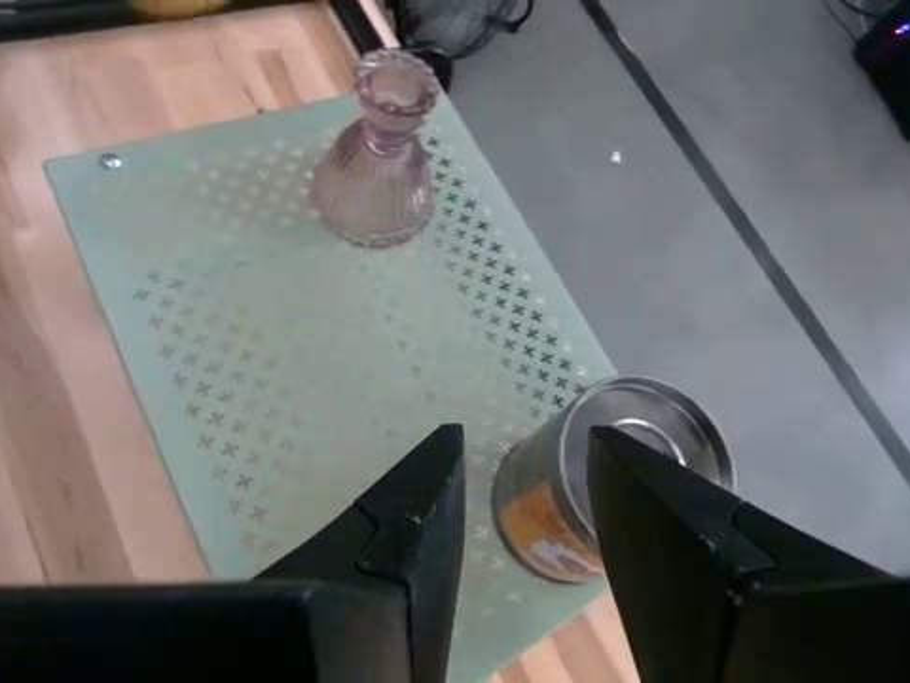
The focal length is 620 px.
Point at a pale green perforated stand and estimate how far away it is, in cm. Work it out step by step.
Pixel: (311, 344)
Endpoints: (166, 460), (568, 295)
Apparent size = sqrt((568 - 166)**2 + (460 - 295)**2) = 435 px
Real size ~ 22.4 cm
Depth = focal length * real size / apparent size = 620 * 22.4 / 435 = 31.9 cm
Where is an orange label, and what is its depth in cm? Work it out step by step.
Pixel: (545, 541)
Endpoints: (518, 497), (574, 580)
Apparent size = sqrt((574 - 518)**2 + (580 - 497)**2) = 100 px
Real size ~ 4.5 cm
Depth = focal length * real size / apparent size = 620 * 4.5 / 100 = 27.9 cm
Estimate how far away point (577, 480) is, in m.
0.229
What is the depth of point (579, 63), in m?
1.954
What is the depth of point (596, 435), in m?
0.102
